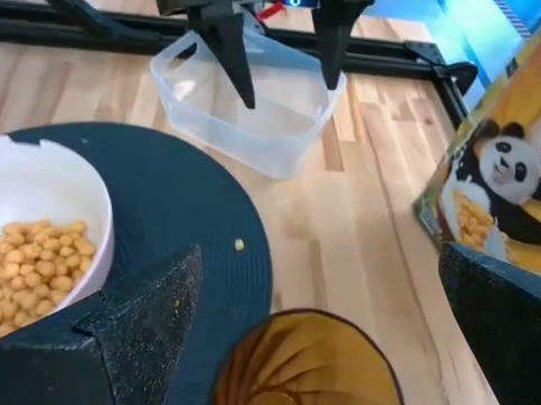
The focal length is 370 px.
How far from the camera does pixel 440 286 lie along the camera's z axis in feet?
1.237

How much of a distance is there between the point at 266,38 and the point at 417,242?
35.2cm

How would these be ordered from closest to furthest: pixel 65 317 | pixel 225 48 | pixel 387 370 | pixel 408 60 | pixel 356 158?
pixel 65 317
pixel 387 370
pixel 225 48
pixel 356 158
pixel 408 60

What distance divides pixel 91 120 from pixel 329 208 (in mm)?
305

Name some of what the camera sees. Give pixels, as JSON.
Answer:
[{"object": "amber glass", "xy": [308, 360]}]

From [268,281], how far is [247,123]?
0.725ft

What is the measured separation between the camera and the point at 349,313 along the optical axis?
0.351m

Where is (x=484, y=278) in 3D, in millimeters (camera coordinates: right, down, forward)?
(50, 18, 84)

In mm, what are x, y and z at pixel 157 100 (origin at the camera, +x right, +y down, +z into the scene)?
(-147, -133, 490)

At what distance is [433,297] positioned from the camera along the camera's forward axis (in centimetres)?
36.9

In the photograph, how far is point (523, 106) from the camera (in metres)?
0.279

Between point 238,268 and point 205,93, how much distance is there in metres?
0.261

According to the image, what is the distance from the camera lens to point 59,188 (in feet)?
1.101

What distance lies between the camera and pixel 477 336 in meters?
0.087

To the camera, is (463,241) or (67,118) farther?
(67,118)

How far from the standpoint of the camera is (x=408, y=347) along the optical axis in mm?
338

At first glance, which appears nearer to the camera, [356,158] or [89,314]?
[89,314]

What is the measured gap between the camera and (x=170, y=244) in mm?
372
